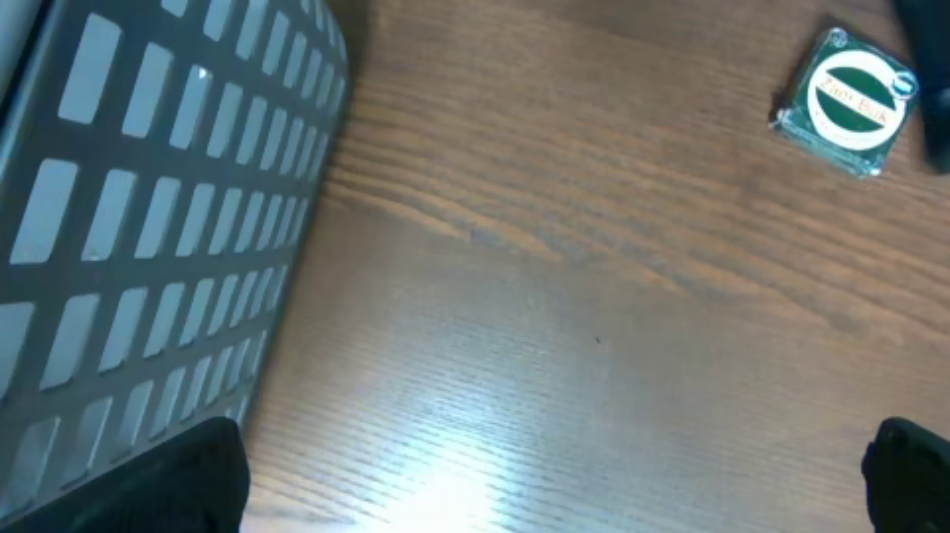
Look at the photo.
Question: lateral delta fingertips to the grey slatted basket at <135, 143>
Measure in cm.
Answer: Left: 11.8 centimeters.

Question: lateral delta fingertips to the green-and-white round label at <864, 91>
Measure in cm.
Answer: Right: 17.6 centimeters.

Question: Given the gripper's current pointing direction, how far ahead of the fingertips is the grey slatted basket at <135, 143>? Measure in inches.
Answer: Approx. 4.1 inches.

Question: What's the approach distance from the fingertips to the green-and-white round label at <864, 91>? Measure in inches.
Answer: Approx. 11.2 inches.

